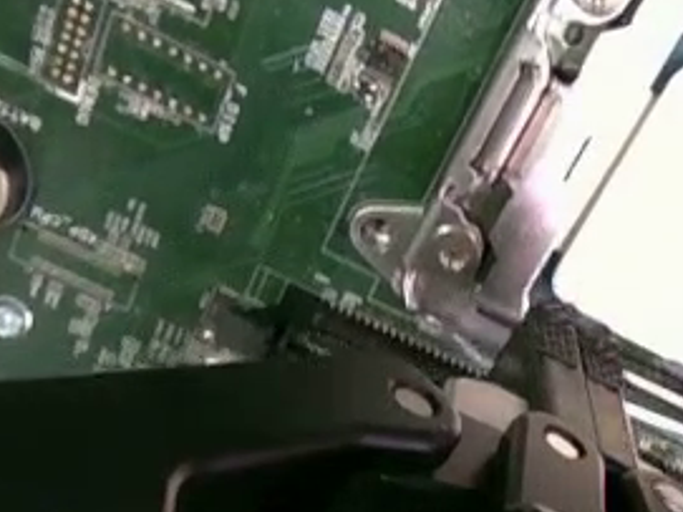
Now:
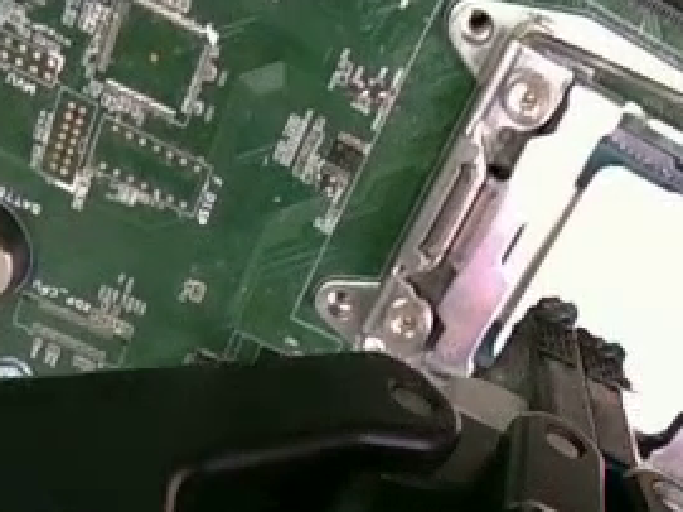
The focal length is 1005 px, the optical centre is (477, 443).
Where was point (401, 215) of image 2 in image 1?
[450, 128]
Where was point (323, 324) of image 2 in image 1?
[358, 256]
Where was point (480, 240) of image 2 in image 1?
[539, 155]
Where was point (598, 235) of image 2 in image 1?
[674, 149]
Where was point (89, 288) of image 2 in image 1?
[95, 216]
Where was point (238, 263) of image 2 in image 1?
[263, 186]
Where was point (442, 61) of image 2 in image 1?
out of view
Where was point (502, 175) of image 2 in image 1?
[567, 78]
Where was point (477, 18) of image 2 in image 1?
out of view
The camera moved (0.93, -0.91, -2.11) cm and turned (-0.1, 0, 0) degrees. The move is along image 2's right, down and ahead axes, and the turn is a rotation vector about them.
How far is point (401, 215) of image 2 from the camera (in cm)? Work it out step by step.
Same point in image 1: (450, 128)
Lens distortion: small
Corrected for the turn = (450, 128) rotated by (0.1, 0, 0) degrees = (450, 126)
Shift in y = 126 - 215 = -89 px
Pixels from centre = 126 - 443 = -317 px
Depth = (focal length × move down - pixels from centre × move ahead) / shift = (1005 × (-0.91) - (-317) × (-2.11)) / (-89) = (-914.55 - 668.87) / (-89) = -1583.42 / (-89) = 17.8 cm
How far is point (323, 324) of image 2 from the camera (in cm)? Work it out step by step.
Same point in image 1: (358, 256)
Lens distortion: small
Corrected for the turn = (358, 256) rotated by (0.1, 0, 0) degrees = (358, 254)
Shift in y = 254 - 324 = -70 px
Pixels from centre = 254 - 443 = -189 px
Depth = (focal length × move down - pixels from centre × move ahead) / shift = (1005 × (-0.91) - (-189) × (-2.11)) / (-70) = (-914.55 - 398.79) / (-70) = -1313.34 / (-70) = 18.8 cm
